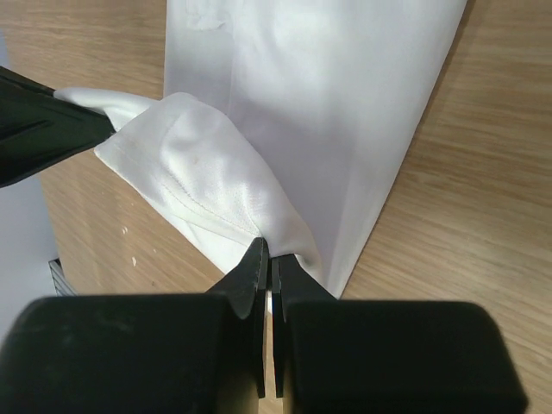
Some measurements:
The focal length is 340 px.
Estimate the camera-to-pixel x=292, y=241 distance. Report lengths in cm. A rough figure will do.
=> 14 cm, roughly.
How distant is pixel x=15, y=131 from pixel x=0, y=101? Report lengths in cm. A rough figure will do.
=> Looks like 2 cm.
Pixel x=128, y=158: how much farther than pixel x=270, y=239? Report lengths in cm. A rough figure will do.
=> 4 cm more distance.
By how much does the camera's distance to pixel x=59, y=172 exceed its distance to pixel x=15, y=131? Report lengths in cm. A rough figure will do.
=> 34 cm behind.
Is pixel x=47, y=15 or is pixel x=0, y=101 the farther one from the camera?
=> I think pixel x=47, y=15.
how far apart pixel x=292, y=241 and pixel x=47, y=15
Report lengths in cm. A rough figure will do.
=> My estimate is 44 cm.
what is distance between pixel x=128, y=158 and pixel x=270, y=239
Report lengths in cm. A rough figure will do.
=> I get 9 cm.
